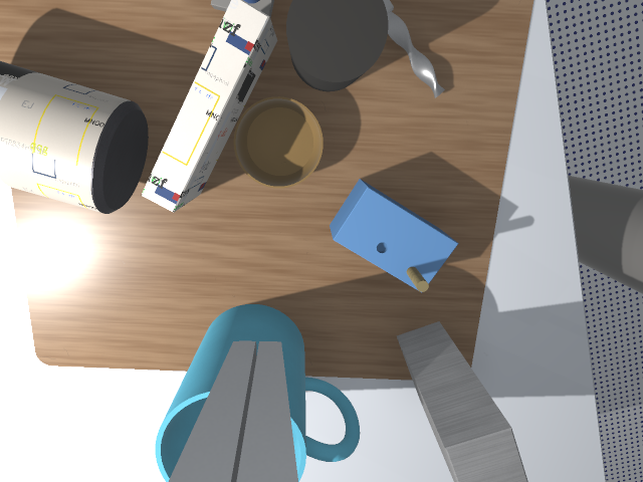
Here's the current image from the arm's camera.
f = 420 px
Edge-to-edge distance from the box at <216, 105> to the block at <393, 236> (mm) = 96
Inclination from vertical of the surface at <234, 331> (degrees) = 1
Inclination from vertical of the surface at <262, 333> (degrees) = 1
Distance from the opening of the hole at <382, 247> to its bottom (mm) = 5
